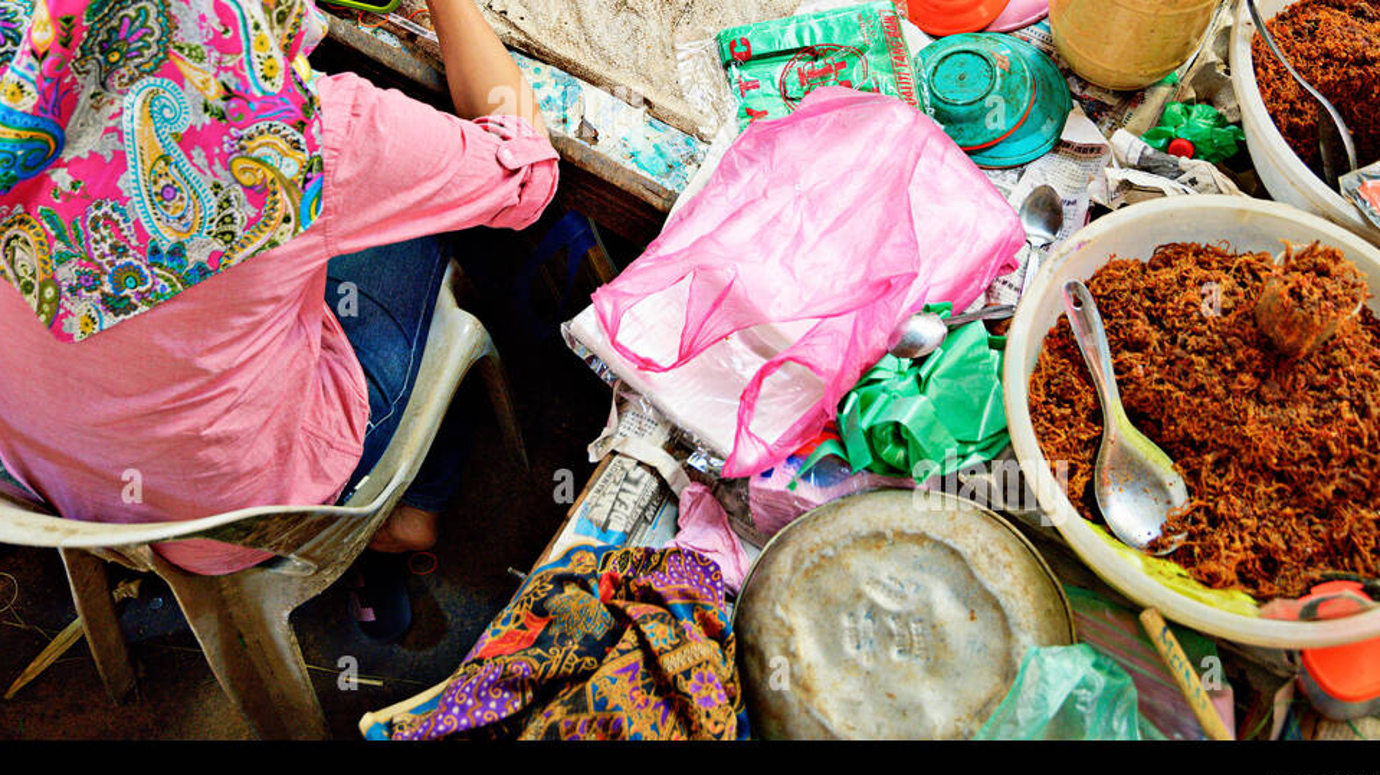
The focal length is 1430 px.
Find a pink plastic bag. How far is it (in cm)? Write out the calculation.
Pixel: (813, 256)
Edges: (641, 368), (966, 158)
Apparent size = sqrt((966 - 641)^2 + (368 - 158)^2) = 387 px
Actual size ≈ 28.9 cm
Distance from the camera = focal length * actual size / apparent size = 1430 * 28.9 / 387 = 106.8 cm
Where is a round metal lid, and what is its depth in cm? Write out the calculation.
Pixel: (891, 618)
Edges: (741, 656), (1056, 581)
Apparent size = sqrt((1056 - 741)^2 + (656 - 581)^2) = 324 px
Actual size ≈ 20.5 cm
Distance from the camera = focal length * actual size / apparent size = 1430 * 20.5 / 324 = 90.5 cm
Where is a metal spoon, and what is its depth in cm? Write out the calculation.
Pixel: (1121, 446)
Edges: (1072, 282), (1157, 552)
Apparent size = sqrt((1157 - 1072)^2 + (552 - 282)^2) = 283 px
Actual size ≈ 18.3 cm
Distance from the camera = focal length * actual size / apparent size = 1430 * 18.3 / 283 = 92.5 cm
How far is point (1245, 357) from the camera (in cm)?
93.5
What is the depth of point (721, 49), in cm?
127.8
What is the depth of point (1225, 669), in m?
0.94
